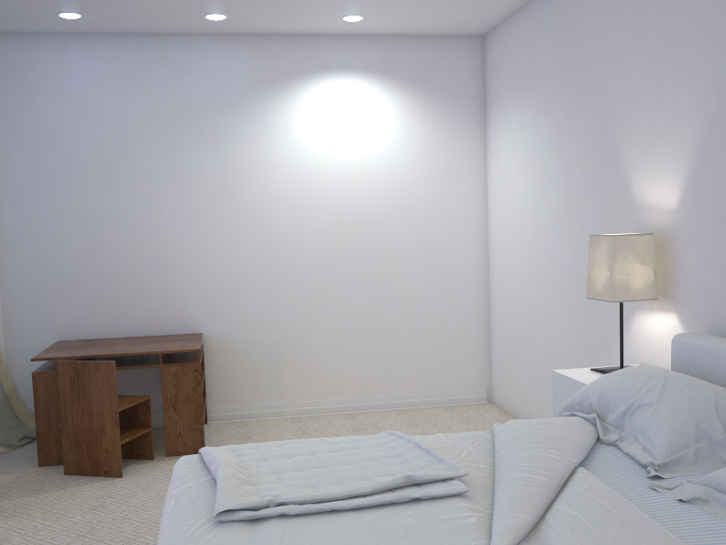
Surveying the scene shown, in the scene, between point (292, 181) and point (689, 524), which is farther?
point (292, 181)

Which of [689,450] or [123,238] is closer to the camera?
[689,450]

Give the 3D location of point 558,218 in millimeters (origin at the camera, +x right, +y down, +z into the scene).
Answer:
(1061, -290, 4408)

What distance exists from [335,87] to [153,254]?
1.60 metres

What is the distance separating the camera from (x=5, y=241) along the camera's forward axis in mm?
5061

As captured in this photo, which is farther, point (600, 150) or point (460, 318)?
point (460, 318)

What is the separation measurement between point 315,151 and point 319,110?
0.88 feet

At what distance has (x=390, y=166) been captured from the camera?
5.45m

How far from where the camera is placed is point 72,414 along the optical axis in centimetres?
422

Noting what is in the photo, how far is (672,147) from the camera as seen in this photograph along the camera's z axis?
3.28 m

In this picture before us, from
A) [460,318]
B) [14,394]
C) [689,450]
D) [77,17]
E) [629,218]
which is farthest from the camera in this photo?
[460,318]

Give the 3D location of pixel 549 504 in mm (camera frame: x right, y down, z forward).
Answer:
(474, 588, 2041)

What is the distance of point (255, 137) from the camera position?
17.4 ft

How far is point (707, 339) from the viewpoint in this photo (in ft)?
9.33

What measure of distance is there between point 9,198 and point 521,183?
3.15 m

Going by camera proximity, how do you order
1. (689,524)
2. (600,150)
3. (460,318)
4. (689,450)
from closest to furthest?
(689,524)
(689,450)
(600,150)
(460,318)

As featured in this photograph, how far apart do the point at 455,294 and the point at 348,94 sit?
1.51 metres

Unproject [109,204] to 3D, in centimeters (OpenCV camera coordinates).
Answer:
(-160, -43, 516)

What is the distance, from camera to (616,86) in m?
3.72

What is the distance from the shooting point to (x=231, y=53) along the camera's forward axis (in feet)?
17.2

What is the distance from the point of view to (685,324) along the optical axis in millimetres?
3227

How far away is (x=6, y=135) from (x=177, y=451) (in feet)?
7.32

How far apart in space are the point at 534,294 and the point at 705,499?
2.75 m
